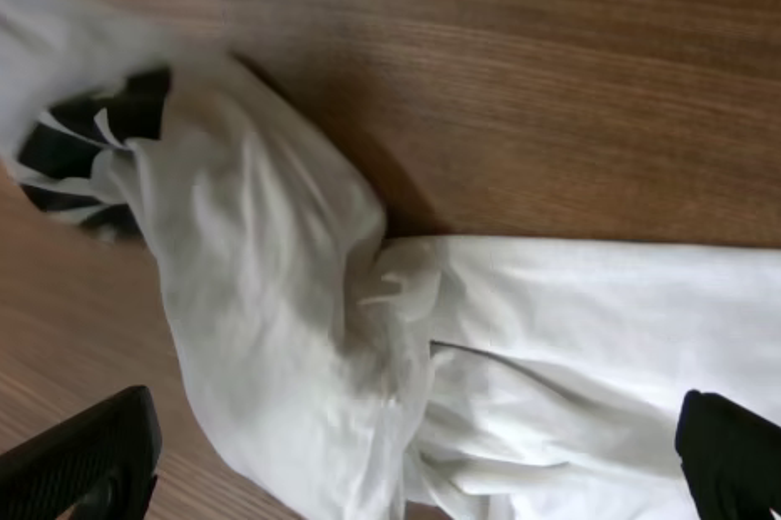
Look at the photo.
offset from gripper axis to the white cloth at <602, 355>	Right: 75 mm and down: 83 mm.
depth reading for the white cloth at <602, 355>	238 mm.
